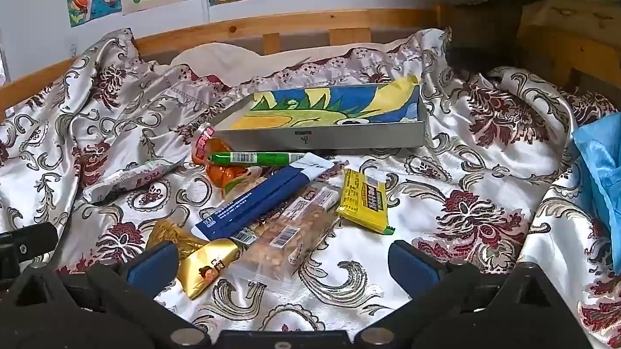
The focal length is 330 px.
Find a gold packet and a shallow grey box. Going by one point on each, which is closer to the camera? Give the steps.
Gold packet: pixel (203, 266), depth ≈ 27.3 cm
Shallow grey box: pixel (372, 135), depth ≈ 41.9 cm
Comparison: 27.3 < 41.9
Answer: gold packet
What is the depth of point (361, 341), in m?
0.054
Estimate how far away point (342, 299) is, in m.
0.243
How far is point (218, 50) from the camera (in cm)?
86.1
